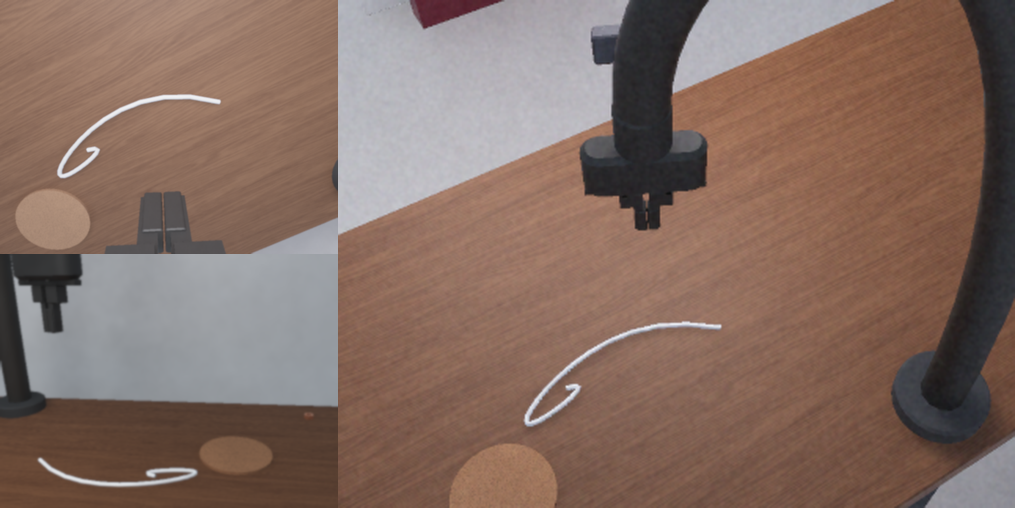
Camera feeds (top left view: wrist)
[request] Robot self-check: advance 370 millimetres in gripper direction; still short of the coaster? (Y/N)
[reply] N.
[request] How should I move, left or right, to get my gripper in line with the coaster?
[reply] left
